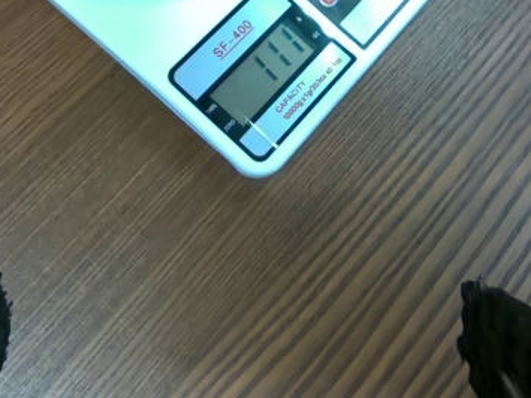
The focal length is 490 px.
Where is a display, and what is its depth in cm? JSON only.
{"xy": [278, 57], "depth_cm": 21.5}
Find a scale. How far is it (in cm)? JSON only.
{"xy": [249, 9], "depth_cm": 21.8}
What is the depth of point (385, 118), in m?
0.231
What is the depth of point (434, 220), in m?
0.219
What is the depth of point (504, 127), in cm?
23.4
